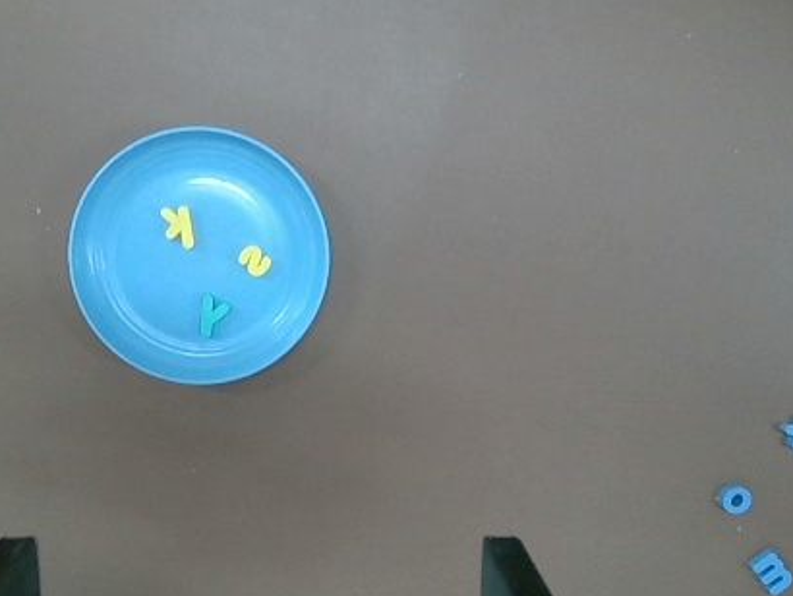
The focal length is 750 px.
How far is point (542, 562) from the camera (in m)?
0.646
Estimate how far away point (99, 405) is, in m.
0.612
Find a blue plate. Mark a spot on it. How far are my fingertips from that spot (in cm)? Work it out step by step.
Where the fingertips would meet: at (262, 553), depth ≈ 16.4 cm
Blue plate: at (202, 291), depth ≈ 59.6 cm
Ahead = object depth − fingertip depth = 59.6 − 16.4 = 43.2 cm
Right of the fingertips ≈ -7.5 cm
Down from the fingertips ≈ -4.5 cm
Distance = √(ahead² + right² + down²) = √(43.2² + (-7.5)² + (-4.5)²) = 44.1 cm
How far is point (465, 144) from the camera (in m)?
0.598
